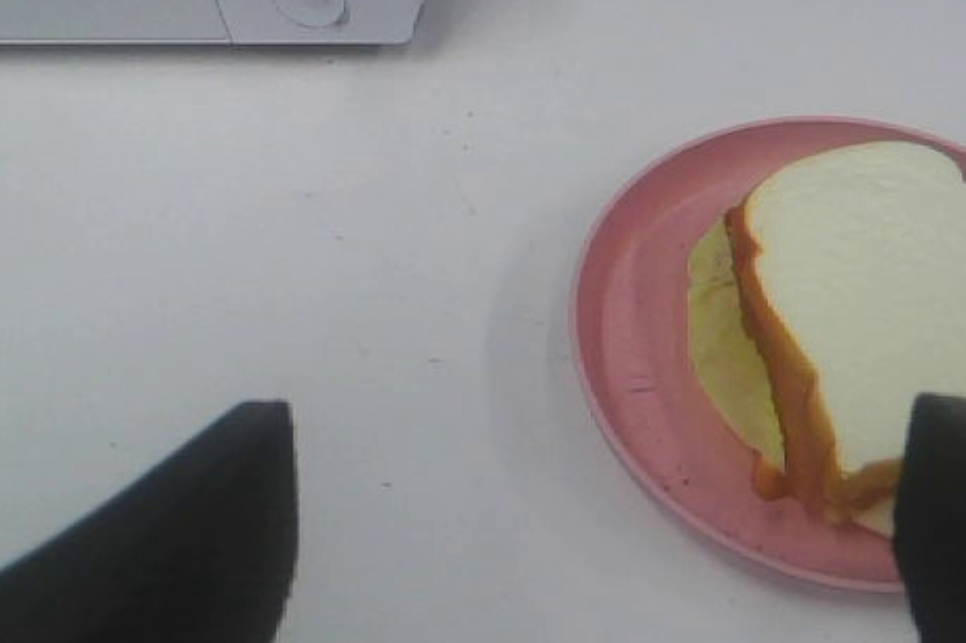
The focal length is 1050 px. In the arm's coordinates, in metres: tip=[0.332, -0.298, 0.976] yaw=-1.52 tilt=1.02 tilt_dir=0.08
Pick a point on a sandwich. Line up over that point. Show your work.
Sandwich: pixel (914, 291)
Going straight down, the gripper lands: below the image
Gap right in the image ≈ 0.112 m
Gap up in the image ≈ 0.155 m
Image right, in the arm's axes = (cos(yaw), sin(yaw)) = (cos(-1.52), sin(-1.52)) = (0.051, -0.999)
Image up, in the arm's axes = (-sin(yaw), cos(yaw)) = (0.999, 0.051)
Move = gap right * image right + gap up * image up = 0.112 * (0.051, -0.999) + 0.155 * (0.999, 0.051) = (0.161, -0.104) m
Target = tip + move = (0.332, -0.298) + (0.161, -0.104) = (0.493, -0.402) m
Distance to move = sqrt(0.161^2 + (-0.104)^2) = 0.192 m
Lined up to begin with (within 0.02 m)? 0.192 >= 0.02, so no
